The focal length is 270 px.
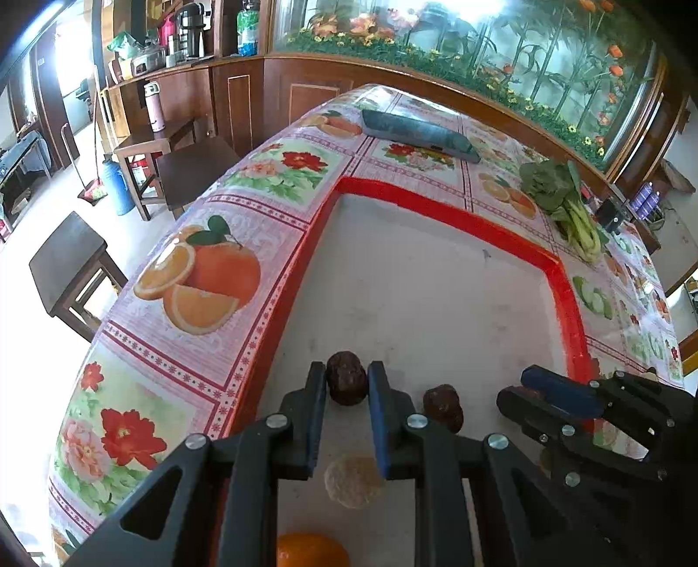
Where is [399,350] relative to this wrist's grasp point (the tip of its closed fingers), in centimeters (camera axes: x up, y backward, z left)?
(0.7, -1.3, -3.0)

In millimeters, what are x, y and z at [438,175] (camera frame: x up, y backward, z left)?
(135, -256, -101)

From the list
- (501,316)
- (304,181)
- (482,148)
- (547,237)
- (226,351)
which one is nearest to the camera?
(226,351)

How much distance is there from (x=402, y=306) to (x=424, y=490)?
0.380 feet

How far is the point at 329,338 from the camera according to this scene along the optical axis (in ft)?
0.46

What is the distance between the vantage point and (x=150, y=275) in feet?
0.45

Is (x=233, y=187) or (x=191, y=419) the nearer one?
(x=191, y=419)

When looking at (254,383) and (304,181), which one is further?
(304,181)

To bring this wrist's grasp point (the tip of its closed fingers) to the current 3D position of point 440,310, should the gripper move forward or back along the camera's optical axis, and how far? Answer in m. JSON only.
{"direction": "forward", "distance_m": 0.031}

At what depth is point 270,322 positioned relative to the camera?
0.371 feet

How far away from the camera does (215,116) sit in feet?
3.04

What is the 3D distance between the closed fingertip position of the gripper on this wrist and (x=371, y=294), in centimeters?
5.0

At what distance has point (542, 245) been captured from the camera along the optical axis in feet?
0.76

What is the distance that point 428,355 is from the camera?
0.475ft

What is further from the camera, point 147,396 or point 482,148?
point 482,148

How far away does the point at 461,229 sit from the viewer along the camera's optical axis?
0.18m

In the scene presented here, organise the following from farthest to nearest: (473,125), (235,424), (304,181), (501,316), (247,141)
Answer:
(247,141) → (473,125) → (304,181) → (501,316) → (235,424)

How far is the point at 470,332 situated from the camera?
0.16 m

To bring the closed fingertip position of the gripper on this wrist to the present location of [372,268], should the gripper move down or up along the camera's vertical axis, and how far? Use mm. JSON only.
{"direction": "up", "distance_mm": 55}

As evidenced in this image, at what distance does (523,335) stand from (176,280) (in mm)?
235

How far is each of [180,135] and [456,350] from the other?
4.224 ft

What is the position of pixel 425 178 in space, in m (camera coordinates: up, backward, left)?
(0.126, -0.247, -0.082)

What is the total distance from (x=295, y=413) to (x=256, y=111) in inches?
54.63

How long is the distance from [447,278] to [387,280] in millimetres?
46

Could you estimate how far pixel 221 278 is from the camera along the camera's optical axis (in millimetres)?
145

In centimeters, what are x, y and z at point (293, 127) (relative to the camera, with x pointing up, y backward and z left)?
(20.4, -26.5, 6.1)
